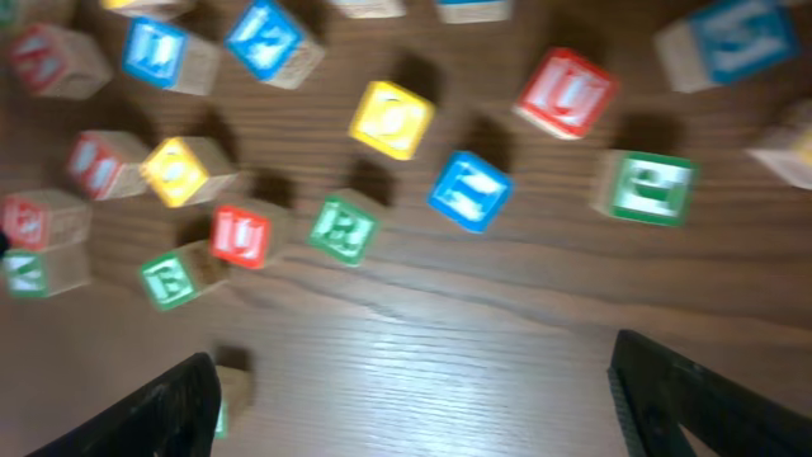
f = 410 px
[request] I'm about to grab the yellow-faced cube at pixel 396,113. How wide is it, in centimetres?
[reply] Best guess: 3.4 centimetres.
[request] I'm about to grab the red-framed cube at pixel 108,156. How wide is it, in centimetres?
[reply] Best guess: 4.0 centimetres.
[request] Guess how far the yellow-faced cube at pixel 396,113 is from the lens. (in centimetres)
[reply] 19.6 centimetres from the camera.
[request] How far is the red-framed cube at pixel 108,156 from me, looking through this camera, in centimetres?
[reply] Close to 23.3 centimetres.
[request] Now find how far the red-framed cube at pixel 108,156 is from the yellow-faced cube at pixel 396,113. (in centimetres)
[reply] Close to 16.9 centimetres.
